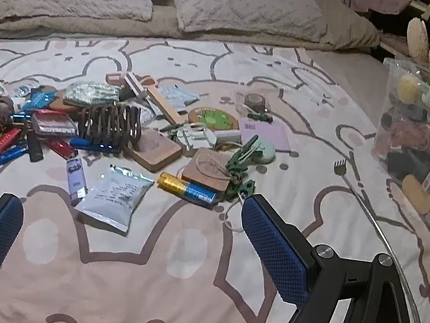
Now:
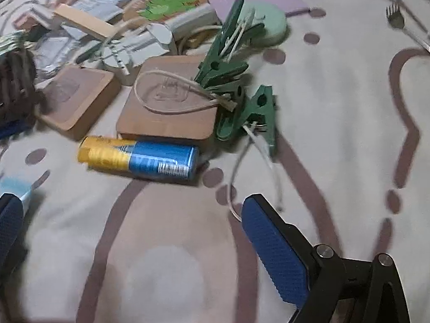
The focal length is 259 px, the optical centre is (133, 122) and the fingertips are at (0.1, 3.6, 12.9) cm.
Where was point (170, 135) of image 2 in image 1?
[207, 185]
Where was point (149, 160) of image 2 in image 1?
[195, 192]
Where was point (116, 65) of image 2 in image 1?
[184, 143]
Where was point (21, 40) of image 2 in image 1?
[119, 95]
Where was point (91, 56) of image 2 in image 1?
[168, 131]
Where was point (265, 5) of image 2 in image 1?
[267, 141]
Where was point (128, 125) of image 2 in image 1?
[187, 174]
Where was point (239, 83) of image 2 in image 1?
[241, 175]
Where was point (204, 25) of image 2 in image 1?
[233, 141]
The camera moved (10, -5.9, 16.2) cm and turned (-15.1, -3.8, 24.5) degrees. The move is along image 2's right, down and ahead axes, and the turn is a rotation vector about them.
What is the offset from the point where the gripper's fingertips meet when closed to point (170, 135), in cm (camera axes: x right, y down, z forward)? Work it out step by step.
Match in image 1: (207, 185)
Lens distortion: too large to triangulate
Estimated depth ~ 14.8 cm
Right of the camera = (x - centre x) * depth / focal length = (170 - 133) * 14.8 / 259 = 2.1 cm
Down from the camera = (y - centre y) * depth / focal length = (135 - 122) * 14.8 / 259 = 0.7 cm
From the fingertips = (right, down, depth) - fingertips = (2.1, 0.7, 14.8) - (0.1, 3.6, 12.9) = (2.0, -2.9, 1.9) cm
Between the fingers? no
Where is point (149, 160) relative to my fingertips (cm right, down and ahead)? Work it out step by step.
Match in image 1: (195, 192)
Lens distortion: too large to triangulate
Estimated depth ~ 14.8 cm
Right of the camera = (x - centre x) * depth / focal length = (149 - 133) * 14.8 / 259 = 0.9 cm
Down from the camera = (y - centre y) * depth / focal length = (160 - 122) * 14.8 / 259 = 2.2 cm
From the fingertips = (right, down, depth) - fingertips = (0.9, 2.2, 14.8) - (0.1, 3.6, 12.9) = (0.8, -1.4, 1.9) cm
Between the fingers? no
